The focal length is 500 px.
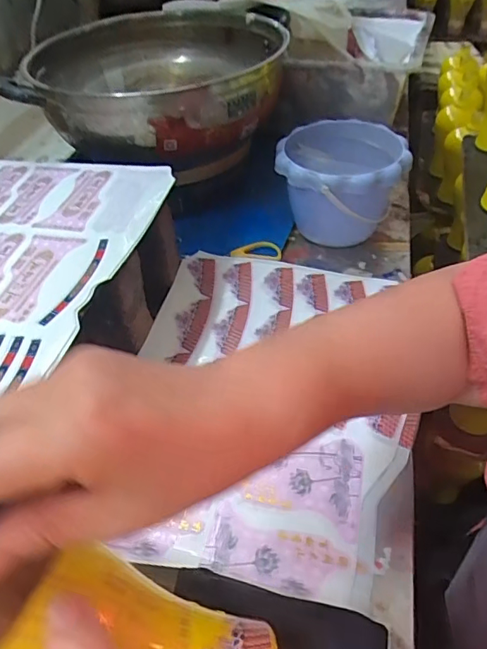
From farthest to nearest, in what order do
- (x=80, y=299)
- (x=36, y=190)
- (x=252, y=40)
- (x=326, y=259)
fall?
(x=252, y=40), (x=326, y=259), (x=36, y=190), (x=80, y=299)

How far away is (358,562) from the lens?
37.0cm

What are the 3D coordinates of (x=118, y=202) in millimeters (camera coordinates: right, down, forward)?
(-122, -119, 486)

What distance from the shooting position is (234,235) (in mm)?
689

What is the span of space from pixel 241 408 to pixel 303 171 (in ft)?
1.30

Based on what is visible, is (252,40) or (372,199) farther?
(252,40)

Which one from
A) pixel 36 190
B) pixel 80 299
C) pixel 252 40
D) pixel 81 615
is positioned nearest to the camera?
pixel 81 615

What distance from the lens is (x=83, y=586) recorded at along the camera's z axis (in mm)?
245

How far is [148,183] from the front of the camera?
51.2 cm

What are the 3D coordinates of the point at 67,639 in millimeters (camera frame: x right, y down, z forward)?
(-70, 125, 197)

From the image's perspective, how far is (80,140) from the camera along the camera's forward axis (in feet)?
1.92

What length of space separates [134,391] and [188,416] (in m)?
0.03

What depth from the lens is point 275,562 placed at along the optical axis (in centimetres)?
37.3

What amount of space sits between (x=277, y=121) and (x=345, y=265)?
35.7 centimetres

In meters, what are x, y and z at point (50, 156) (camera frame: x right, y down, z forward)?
(-0.302, -0.263, 0.780)

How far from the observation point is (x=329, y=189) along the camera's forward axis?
1.798 ft

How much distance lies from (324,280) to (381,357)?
0.33 metres

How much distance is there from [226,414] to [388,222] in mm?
533

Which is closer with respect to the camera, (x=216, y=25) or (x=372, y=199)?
(x=372, y=199)

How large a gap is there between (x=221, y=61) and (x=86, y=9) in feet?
1.52

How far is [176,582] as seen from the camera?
12.31 inches

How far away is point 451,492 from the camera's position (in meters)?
0.92

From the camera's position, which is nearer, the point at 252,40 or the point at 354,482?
the point at 354,482
